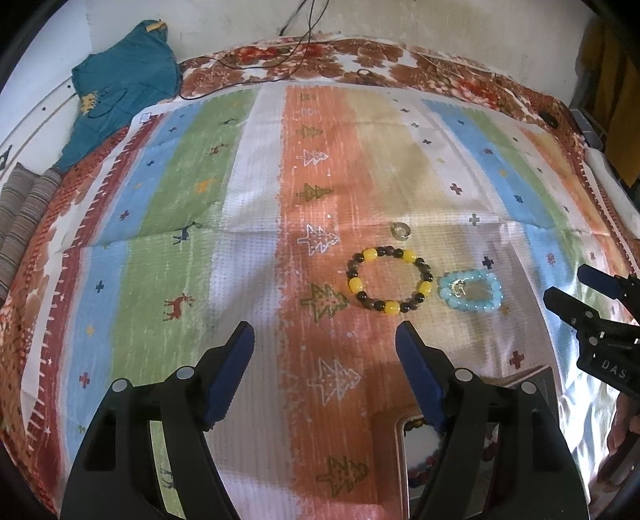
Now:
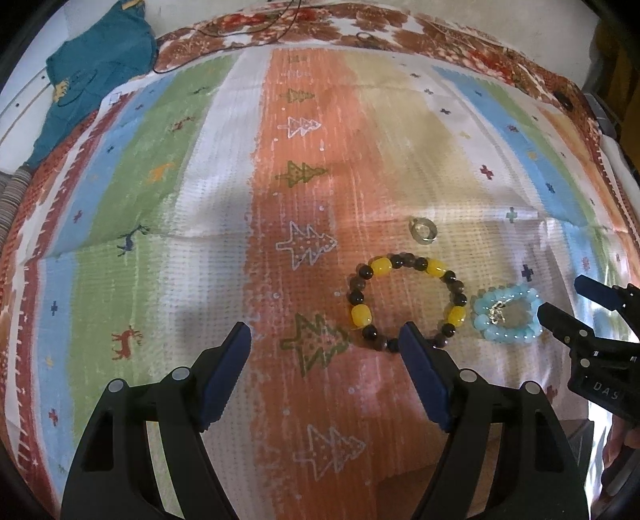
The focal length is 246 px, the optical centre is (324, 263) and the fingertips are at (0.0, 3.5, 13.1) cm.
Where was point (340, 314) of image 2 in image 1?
[342, 284]
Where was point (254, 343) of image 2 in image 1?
[282, 302]
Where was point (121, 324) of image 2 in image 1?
[174, 293]
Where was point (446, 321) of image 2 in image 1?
[417, 291]
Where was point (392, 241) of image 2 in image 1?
[378, 238]
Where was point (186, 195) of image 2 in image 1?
[229, 203]
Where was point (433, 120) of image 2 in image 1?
[415, 150]
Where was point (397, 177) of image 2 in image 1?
[382, 195]
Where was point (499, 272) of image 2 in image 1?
[462, 260]
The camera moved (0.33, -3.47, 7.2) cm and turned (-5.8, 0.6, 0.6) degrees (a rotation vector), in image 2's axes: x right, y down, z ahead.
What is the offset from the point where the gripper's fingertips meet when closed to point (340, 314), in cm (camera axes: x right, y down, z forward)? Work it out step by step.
Match in image 1: (342, 284)
Lens distortion: small
Corrected for the turn = (342, 284) rotated by (5.8, -0.6, -0.6) degrees = (339, 259)
Disparity in y = 259 − 314 = -55 px
Pixels from centre = 259 − 263 = -4 px
Depth = (focal length × move down − pixels from centre × move ahead) / disparity = (246 × (-3.47) − (-4) × 7.2) / (-55) = (-853.62 − (-28.8)) / (-55) = -824.82 / (-55) = 15.0 cm
Right of the camera = (x − centre x) × depth / focal length = (340 − 324) × 15.0 / 246 = 1.0 cm
Down from the camera = (y − centre y) × depth / focal length = (314 − 263) × 15.0 / 246 = 3.1 cm
From the fingertips = (right, down, depth) − fingertips = (1.0, 3.1, 15.0) − (0.0, 3.5, 13.1) = (1.0, -0.4, 1.9) cm
Between the fingers? no
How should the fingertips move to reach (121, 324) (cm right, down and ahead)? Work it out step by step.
Match in image 1: (174, 293)
Lens distortion: too large to triangulate
Depth ≈ 12.7 cm
Right of the camera ≈ -14.5 cm
Down from the camera ≈ 4.3 cm
From the fingertips = (right, down, depth) − fingertips = (-14.5, 4.3, 12.7) − (0.0, 3.5, 13.1) = (-14.5, 0.8, -0.4) cm
Between the fingers? no
